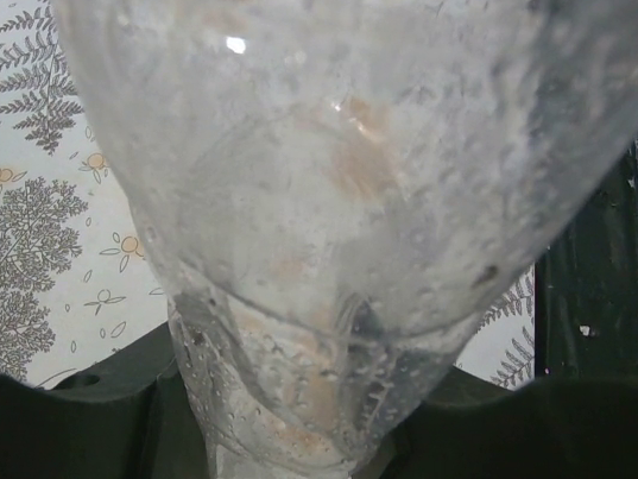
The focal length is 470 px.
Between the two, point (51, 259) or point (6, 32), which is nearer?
point (51, 259)

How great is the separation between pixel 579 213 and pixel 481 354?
12.0cm

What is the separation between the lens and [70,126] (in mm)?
280

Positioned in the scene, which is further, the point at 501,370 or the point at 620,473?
the point at 501,370

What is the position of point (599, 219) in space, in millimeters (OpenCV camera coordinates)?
(176, -13, 303)

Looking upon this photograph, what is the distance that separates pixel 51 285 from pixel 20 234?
37mm

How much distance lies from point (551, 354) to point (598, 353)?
27 millimetres

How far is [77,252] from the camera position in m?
0.249

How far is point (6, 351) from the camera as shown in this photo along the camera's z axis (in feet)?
0.737

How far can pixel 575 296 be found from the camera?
0.921 ft

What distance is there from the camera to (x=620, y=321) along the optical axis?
27.7 centimetres

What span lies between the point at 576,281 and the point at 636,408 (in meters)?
0.282

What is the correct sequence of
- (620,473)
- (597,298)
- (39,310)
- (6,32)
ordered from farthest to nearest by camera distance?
(6,32)
(597,298)
(39,310)
(620,473)

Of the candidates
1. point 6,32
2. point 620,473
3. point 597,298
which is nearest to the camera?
point 620,473

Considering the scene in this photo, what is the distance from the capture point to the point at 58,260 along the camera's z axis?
24.6 cm

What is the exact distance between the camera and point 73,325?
23.4 centimetres

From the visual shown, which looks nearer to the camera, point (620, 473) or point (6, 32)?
point (620, 473)

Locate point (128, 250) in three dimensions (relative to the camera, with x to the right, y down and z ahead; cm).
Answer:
(-10.6, 0.6, 25.4)

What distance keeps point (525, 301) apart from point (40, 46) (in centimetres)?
34.9

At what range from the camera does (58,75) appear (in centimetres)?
29.4

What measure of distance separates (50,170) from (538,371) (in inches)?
11.87

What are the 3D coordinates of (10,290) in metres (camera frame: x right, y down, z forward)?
(-0.165, 0.027, 0.236)

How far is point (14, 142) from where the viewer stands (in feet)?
0.890
